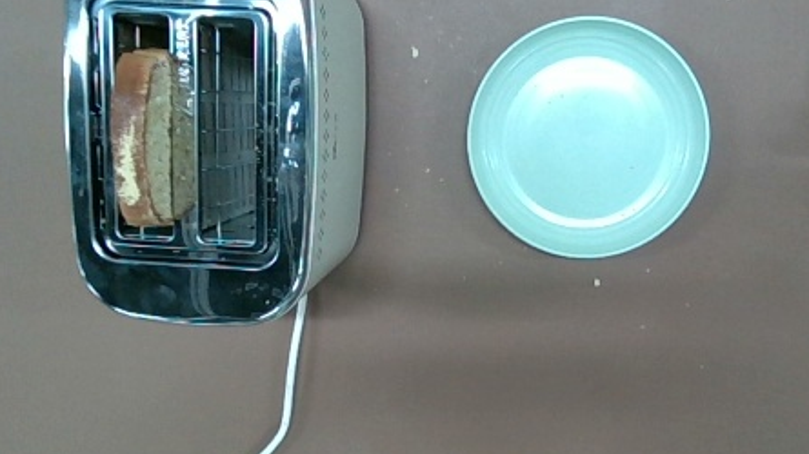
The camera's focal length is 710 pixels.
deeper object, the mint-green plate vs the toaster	the mint-green plate
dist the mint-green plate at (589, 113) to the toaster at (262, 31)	28.3 cm
